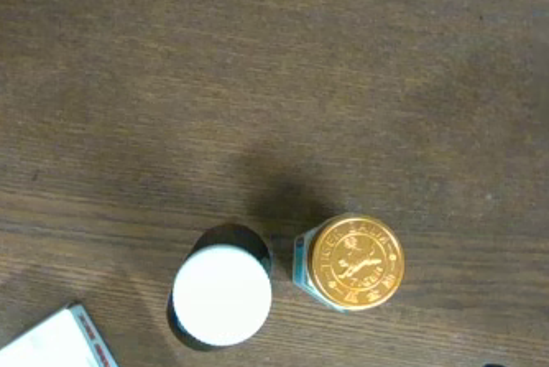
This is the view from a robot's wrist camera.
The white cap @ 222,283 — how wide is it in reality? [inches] roughly 1.2 inches
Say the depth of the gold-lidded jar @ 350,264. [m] roughly 0.219 metres
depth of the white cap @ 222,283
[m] roughly 0.161 metres
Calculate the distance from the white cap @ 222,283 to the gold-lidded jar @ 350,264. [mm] roughly 79 millimetres
